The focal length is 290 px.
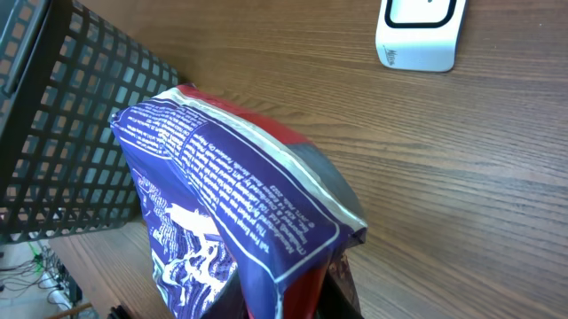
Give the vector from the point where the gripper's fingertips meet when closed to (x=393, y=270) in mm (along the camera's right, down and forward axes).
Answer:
(134, 100, 248)

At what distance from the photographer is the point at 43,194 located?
1.408ft

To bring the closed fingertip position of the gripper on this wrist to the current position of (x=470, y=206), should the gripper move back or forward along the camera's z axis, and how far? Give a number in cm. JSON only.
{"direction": "forward", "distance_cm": 22.0}

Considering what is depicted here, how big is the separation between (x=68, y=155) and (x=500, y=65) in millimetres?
599

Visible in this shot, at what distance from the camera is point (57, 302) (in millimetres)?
2327

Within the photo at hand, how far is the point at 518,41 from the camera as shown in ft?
1.05

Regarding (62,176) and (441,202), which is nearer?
(441,202)

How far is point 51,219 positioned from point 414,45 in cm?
57.7

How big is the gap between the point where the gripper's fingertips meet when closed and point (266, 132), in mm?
44

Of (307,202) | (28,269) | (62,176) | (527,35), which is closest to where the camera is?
(307,202)

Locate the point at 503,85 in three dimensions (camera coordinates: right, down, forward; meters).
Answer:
(0.249, -0.082, 0.320)

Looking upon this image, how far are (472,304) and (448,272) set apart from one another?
0.116 ft

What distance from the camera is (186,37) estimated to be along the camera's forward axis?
2.155 feet

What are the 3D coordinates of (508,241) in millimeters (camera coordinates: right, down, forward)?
(233, 86, 292)

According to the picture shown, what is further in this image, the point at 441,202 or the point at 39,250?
the point at 39,250

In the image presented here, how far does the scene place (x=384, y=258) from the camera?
35.1 cm

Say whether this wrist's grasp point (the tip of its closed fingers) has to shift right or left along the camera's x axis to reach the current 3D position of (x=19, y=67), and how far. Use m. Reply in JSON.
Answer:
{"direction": "left", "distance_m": 0.320}

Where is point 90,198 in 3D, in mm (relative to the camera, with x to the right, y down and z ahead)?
(-330, 71, 495)

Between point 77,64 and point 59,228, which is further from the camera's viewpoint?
point 59,228

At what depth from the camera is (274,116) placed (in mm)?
481

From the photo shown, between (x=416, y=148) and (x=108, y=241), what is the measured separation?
68.3 centimetres

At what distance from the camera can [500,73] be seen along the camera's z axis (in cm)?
32.3

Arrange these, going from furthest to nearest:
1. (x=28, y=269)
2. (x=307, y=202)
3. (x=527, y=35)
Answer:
(x=28, y=269)
(x=527, y=35)
(x=307, y=202)

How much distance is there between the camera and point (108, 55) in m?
0.44

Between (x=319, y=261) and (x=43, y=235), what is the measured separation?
55.4 centimetres

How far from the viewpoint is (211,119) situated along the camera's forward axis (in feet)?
0.33

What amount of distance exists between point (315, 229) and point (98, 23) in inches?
19.61
